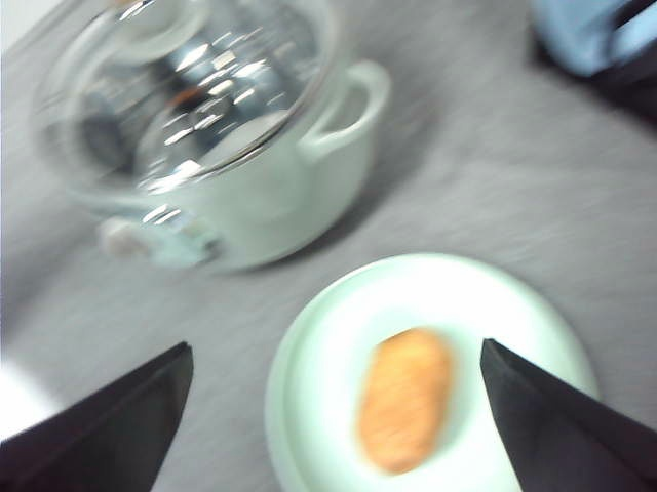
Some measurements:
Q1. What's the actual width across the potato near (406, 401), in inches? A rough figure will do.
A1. 2 inches

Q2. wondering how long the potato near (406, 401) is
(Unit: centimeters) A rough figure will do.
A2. 9 centimeters

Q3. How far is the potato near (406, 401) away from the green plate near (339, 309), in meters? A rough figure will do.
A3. 0.10 meters

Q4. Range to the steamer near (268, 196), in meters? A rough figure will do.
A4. 0.32 meters

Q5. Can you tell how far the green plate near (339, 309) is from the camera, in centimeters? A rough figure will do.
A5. 35 centimeters

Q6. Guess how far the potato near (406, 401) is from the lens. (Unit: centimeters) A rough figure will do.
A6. 27 centimeters

